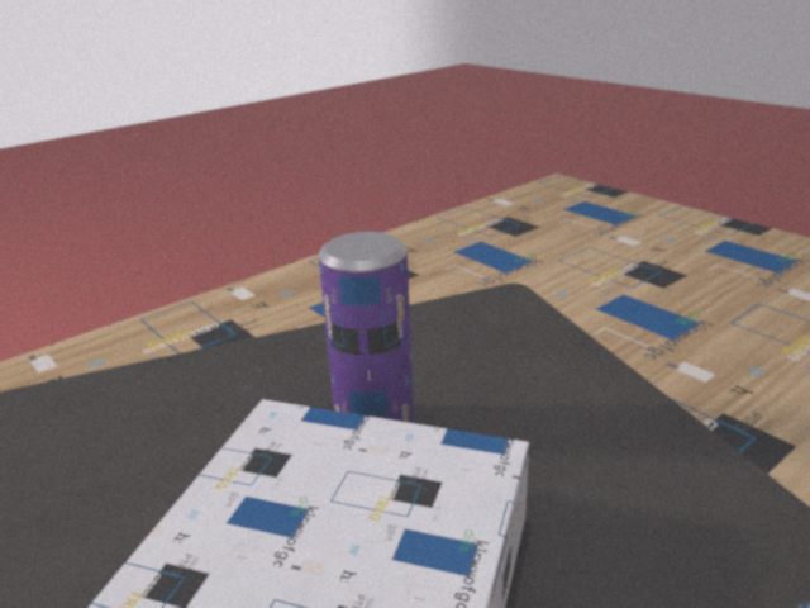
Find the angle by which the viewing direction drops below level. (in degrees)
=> 27°
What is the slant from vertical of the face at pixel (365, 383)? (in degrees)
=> 0°
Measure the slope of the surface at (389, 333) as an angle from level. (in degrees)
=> 90°
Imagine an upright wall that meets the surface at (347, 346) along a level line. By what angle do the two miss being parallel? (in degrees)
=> 0°
